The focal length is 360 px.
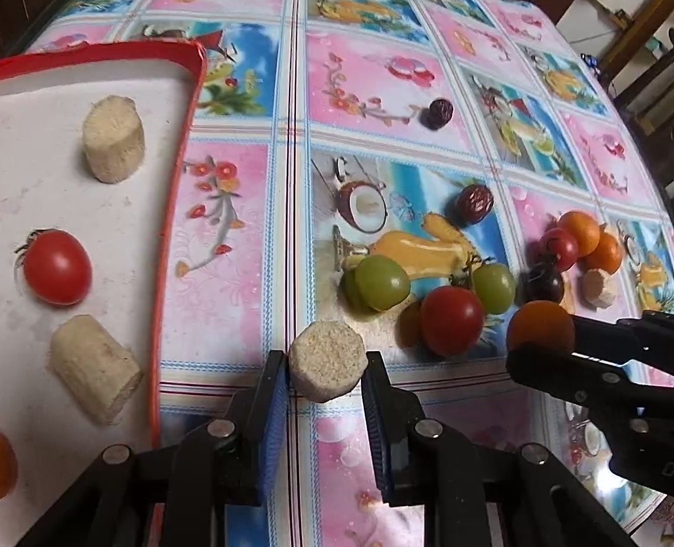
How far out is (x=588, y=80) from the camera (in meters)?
0.370

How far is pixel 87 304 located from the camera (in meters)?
0.128

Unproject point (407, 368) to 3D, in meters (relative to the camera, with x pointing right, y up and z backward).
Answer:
(0.033, -0.045, -0.162)

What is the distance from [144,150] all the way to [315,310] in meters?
0.120

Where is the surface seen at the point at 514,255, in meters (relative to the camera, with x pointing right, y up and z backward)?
(0.114, 0.011, -0.208)

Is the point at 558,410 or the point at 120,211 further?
the point at 558,410

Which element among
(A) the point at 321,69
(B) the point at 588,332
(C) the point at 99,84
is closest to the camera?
(B) the point at 588,332

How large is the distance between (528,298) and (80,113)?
29.8cm

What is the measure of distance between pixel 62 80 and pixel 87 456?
23.1cm

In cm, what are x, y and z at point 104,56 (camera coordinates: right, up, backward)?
(-14.8, 13.9, -15.9)

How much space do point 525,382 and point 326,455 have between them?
0.090 m

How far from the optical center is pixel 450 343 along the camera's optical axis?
150mm

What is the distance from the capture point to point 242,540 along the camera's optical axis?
11.3cm

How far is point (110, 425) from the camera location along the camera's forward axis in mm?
114

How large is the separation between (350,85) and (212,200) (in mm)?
136

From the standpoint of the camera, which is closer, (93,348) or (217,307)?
(93,348)

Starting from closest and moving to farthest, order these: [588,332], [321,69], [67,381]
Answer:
[67,381] → [588,332] → [321,69]

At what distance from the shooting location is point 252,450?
7.4cm

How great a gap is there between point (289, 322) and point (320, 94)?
154mm

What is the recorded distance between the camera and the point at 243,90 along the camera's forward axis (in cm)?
20.1

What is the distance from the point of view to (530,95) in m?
0.310

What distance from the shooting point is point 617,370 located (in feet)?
0.325
